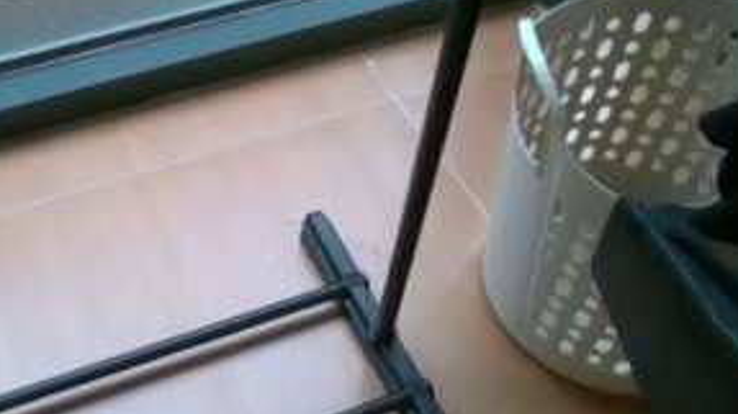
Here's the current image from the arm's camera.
estimated depth of point <160, 73> = 1170 mm
depth order point <286, 63> vs point <549, 281> - farther = point <286, 63>
distance camera to point <361, 39> = 1336 mm
distance camera to point <687, 140> = 1125 mm
